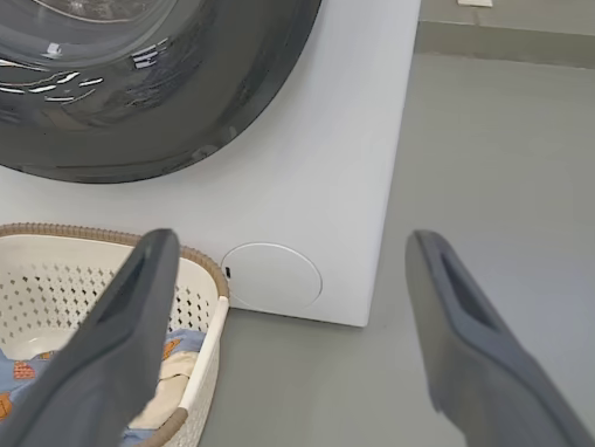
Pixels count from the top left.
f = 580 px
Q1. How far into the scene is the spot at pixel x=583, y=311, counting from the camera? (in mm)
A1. 687 millimeters

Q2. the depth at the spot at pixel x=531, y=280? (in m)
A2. 0.720 meters

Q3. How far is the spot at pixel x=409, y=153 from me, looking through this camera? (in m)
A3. 0.902 meters

